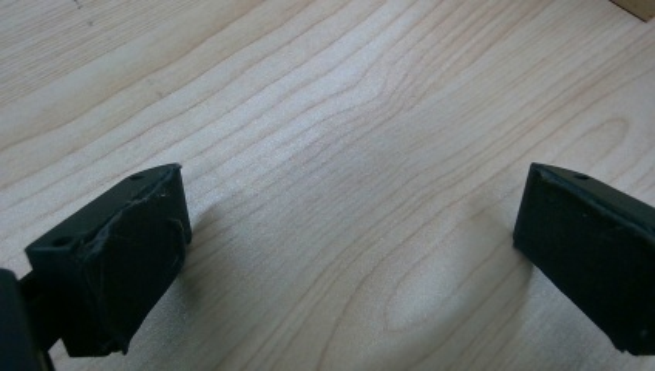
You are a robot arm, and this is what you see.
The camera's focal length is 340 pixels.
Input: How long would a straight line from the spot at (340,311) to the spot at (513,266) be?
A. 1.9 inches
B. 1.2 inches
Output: A. 1.9 inches
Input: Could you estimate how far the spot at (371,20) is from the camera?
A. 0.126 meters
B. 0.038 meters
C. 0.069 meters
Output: A. 0.126 meters
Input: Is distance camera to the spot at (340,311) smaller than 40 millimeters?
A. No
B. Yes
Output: A. No
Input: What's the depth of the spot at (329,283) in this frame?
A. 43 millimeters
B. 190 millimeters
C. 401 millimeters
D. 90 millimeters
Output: D. 90 millimeters
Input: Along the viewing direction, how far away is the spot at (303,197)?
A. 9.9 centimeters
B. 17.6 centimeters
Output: A. 9.9 centimeters
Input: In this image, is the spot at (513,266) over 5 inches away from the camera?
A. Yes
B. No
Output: B. No
